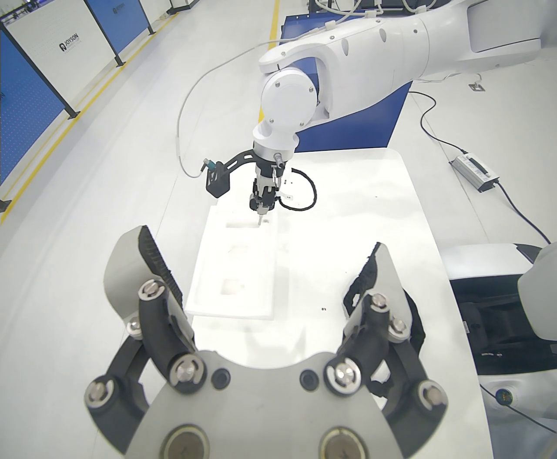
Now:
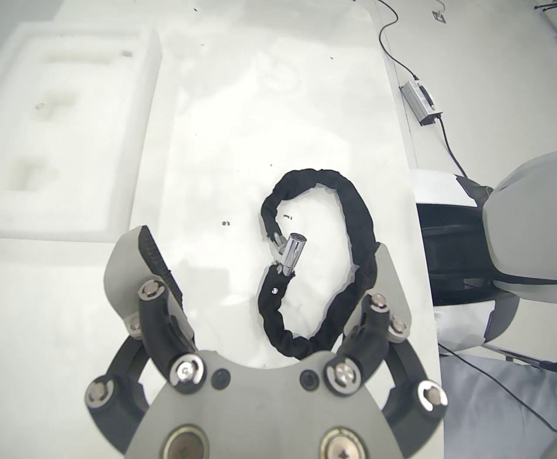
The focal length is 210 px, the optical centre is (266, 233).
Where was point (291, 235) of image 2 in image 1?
hidden
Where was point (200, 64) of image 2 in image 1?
[299, 216]
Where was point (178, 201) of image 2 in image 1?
[296, 296]
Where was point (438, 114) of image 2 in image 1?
[495, 180]
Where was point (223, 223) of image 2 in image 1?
[322, 309]
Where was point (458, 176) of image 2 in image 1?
[518, 245]
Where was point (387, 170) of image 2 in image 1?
[425, 268]
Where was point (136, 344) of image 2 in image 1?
on the gripper
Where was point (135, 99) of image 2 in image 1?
[273, 245]
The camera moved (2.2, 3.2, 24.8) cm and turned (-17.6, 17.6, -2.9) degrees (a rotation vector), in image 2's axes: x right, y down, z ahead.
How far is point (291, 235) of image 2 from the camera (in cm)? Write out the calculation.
Match in image 1: hidden, so can't triangulate
Depth ≈ 21.6 cm
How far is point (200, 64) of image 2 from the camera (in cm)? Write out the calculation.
Match in image 1: (299, 216)
Lens distortion: too large to triangulate
Depth ≈ 31.2 cm
